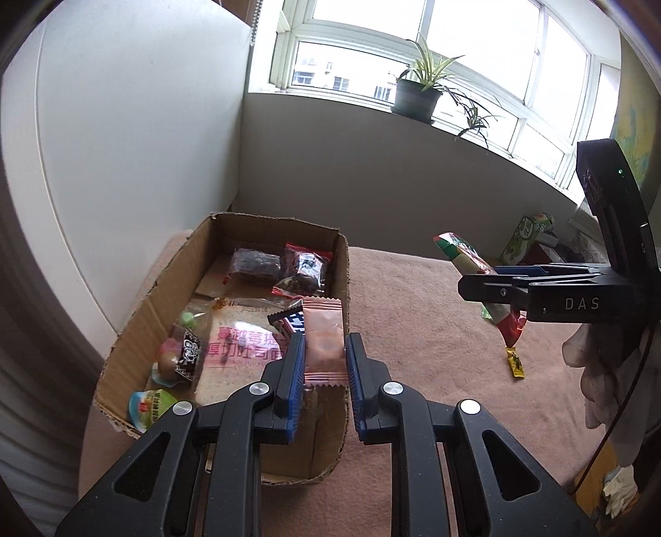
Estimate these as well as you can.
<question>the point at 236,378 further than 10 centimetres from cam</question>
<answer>yes</answer>
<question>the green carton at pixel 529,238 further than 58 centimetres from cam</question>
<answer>yes</answer>
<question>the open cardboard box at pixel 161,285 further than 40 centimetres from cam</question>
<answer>no</answer>
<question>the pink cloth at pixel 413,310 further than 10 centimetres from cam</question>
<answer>yes</answer>
